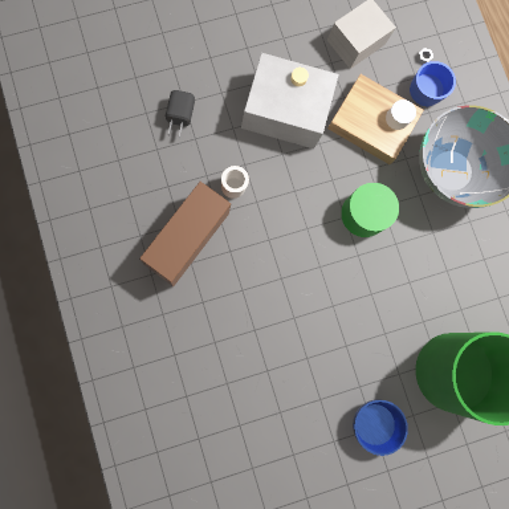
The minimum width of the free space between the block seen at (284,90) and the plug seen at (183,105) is 6cm.
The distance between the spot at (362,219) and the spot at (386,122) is 13cm.
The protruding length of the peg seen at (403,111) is 2cm.
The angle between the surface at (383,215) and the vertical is 90°.
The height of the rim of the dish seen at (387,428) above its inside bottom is 2cm.
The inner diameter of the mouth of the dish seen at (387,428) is 5cm.
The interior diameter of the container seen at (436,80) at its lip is 4cm.
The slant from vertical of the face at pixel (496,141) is 28°.
